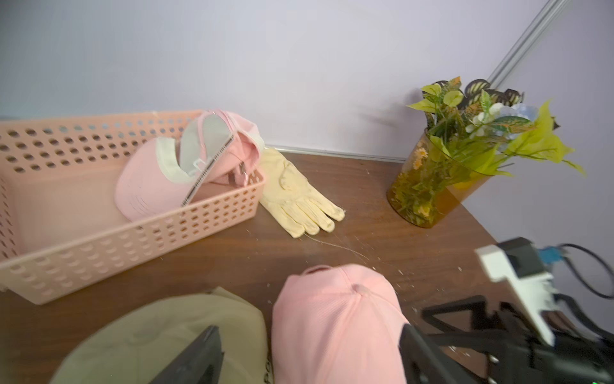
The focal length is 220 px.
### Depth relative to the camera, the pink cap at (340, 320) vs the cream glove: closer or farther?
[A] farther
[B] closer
[B] closer

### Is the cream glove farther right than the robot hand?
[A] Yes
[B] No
[B] No

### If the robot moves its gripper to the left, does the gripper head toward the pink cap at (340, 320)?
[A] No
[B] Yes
[A] No

